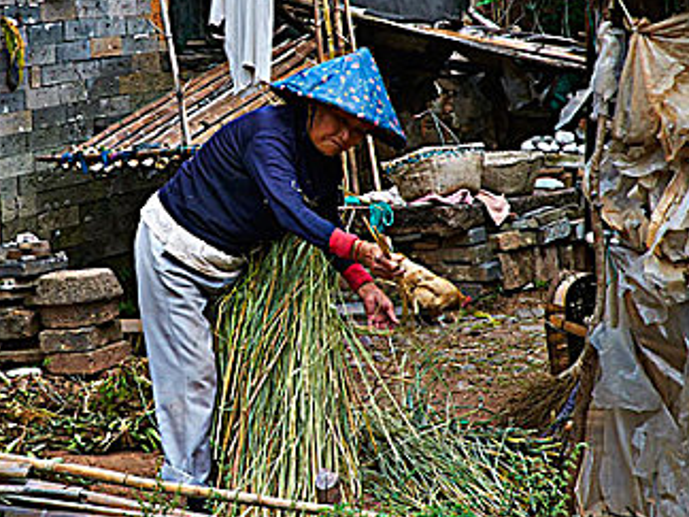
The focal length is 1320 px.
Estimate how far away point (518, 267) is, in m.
9.29
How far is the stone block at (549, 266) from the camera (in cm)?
952.3
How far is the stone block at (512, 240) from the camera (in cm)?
923.4
